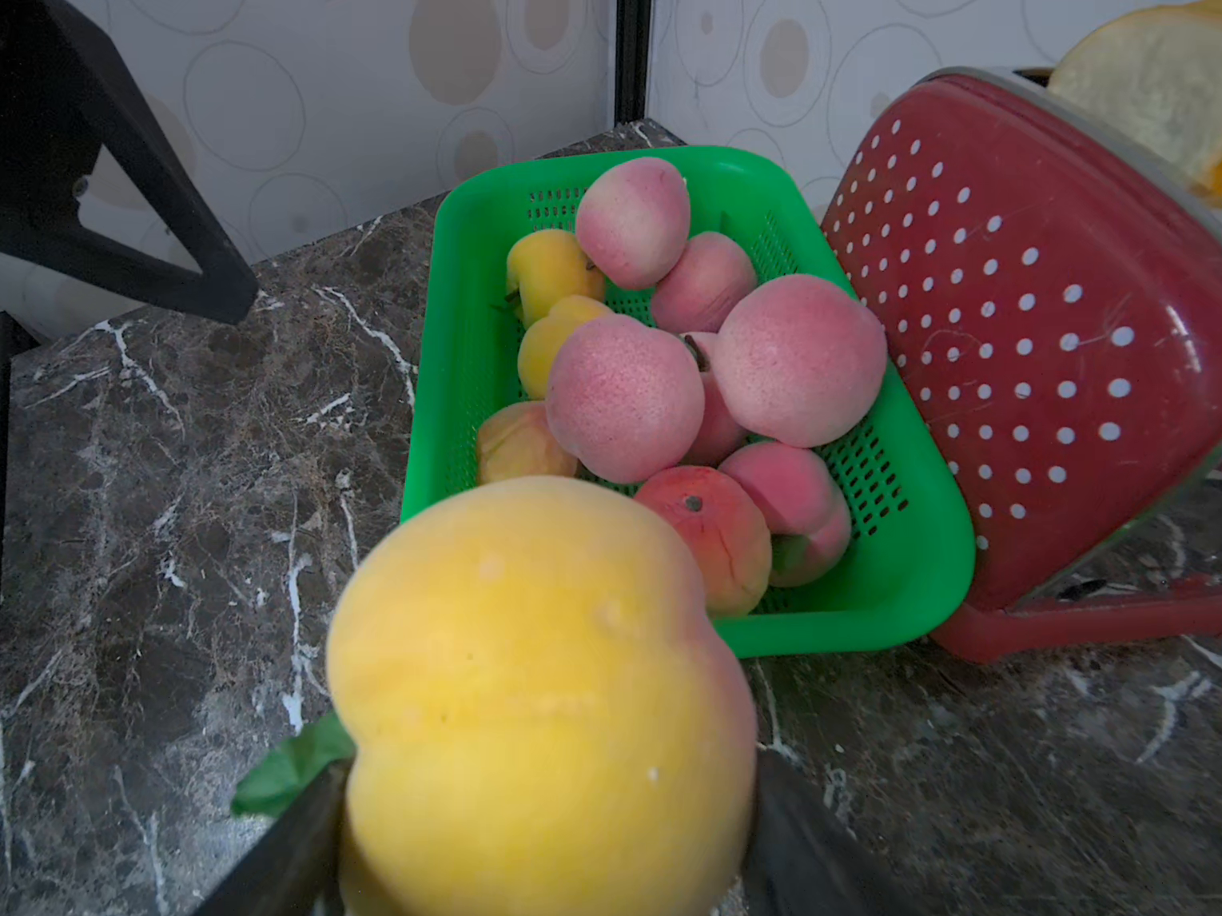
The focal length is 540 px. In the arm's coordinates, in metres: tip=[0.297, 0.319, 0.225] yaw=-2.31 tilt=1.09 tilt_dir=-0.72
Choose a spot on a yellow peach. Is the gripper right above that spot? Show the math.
Yellow peach: at (536, 705)
Going straight down, the gripper lands at: (556, 781)
Offset right in the picture: about -0.001 m
Offset up in the picture: about 0.004 m
Picture right, in the arm's axes = (cos(yaw), sin(yaw)) = (cos(-2.31), sin(-2.31)) = (-0.674, -0.739)
Picture up, in the arm's axes = (-sin(yaw), cos(yaw)) = (0.739, -0.674)
Move = offset right * picture right + offset up * picture up = -0.001 * (-0.674, -0.739) + 0.004 * (0.739, -0.674) = (0.004, -0.002) m
Goal = tip + move = (0.297, 0.319) + (0.004, -0.002) = (0.301, 0.317) m
Length of the move = sqrt(0.004^2 + (-0.002)^2) = 0.004 m
Lined up (within 0.02 m)? 0.004 < 0.02, so yes
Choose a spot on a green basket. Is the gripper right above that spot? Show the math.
Green basket: at (940, 539)
Going straight down, the gripper lands at: (556, 781)
Offset right in the picture: about 0.170 m
Offset up in the picture: about 0.106 m
Picture right, in the arm's axes = (cos(yaw), sin(yaw)) = (cos(-2.31), sin(-2.31)) = (-0.674, -0.739)
Picture up, in the arm's axes = (-sin(yaw), cos(yaw)) = (0.739, -0.674)
Move = offset right * picture right + offset up * picture up = 0.170 * (-0.674, -0.739) + 0.106 * (0.739, -0.674) = (-0.036, -0.197) m
Goal = tip + move = (0.297, 0.319) + (-0.036, -0.197) = (0.261, 0.122) m
Length of the move = sqrt((-0.036)^2 + (-0.197)^2) = 0.200 m
Lined up (within 0.02 m)? 0.200 >= 0.02, so no
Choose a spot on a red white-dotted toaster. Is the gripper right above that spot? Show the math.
Red white-dotted toaster: at (1033, 332)
Going straight down, the gripper lands at: (556, 781)
Offset right in the picture: about 0.196 m
Offset up in the picture: about 0.161 m
Picture right, in the arm's axes = (cos(yaw), sin(yaw)) = (cos(-2.31), sin(-2.31)) = (-0.674, -0.739)
Picture up, in the arm's axes = (-sin(yaw), cos(yaw)) = (0.739, -0.674)
Move = offset right * picture right + offset up * picture up = 0.196 * (-0.674, -0.739) + 0.161 * (0.739, -0.674) = (-0.013, -0.253) m
Goal = tip + move = (0.297, 0.319) + (-0.013, -0.253) = (0.284, 0.066) m
Length of the move = sqrt((-0.013)^2 + (-0.253)^2) = 0.253 m
Lined up (within 0.02 m)? 0.253 >= 0.02, so no
